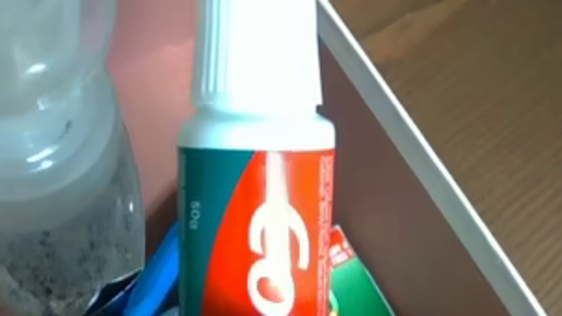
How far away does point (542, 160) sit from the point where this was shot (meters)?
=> Its depth is about 0.302 m.
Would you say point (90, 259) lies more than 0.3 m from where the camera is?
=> no
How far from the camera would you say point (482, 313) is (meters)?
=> It's about 0.187 m away.
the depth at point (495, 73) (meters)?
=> About 0.312 m from the camera.
